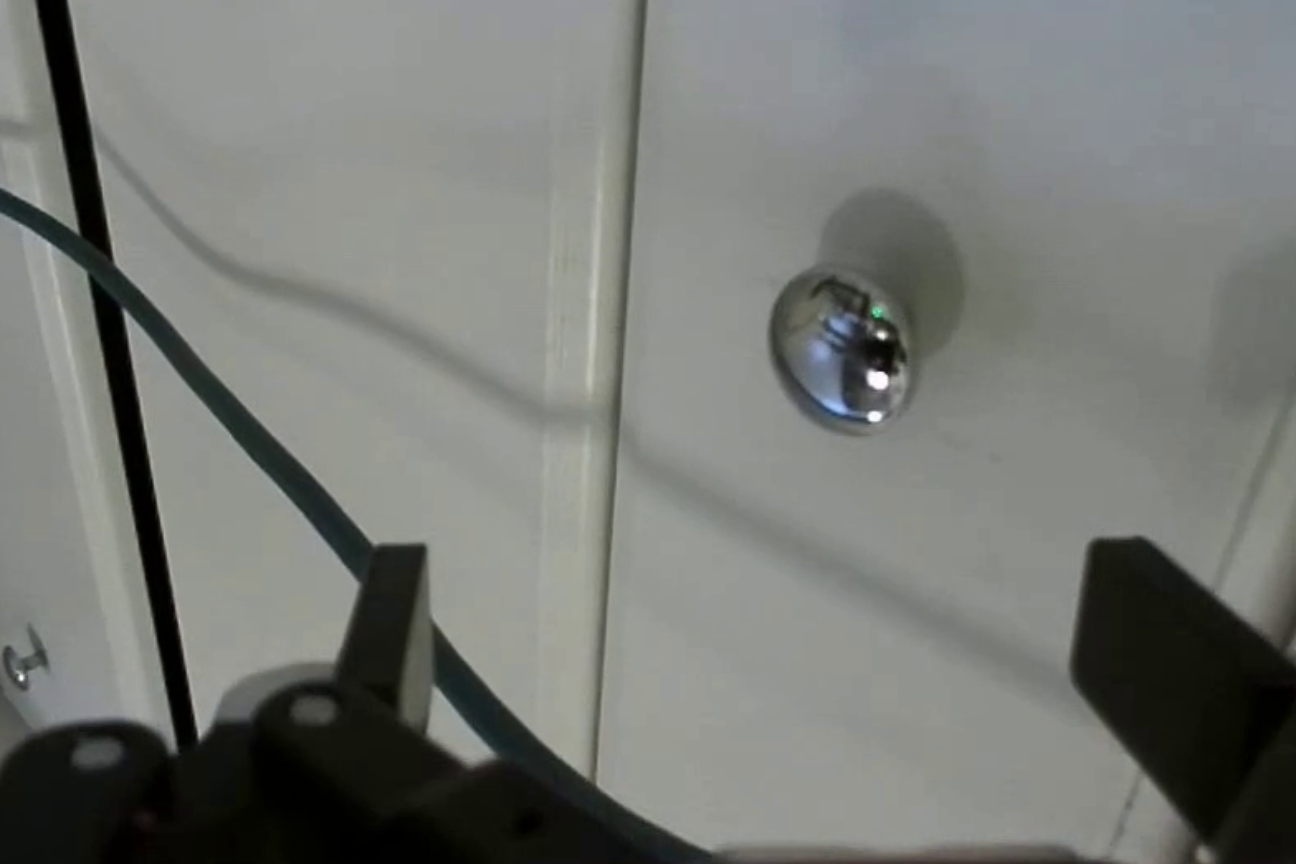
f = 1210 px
How wide does the round knob at (842, 351) measure? Tell me briefly.
Just about 0.027m.
Find the distance between the round knob at (842, 351) and the camera. Answer in a sentence.
That's 0.223m.
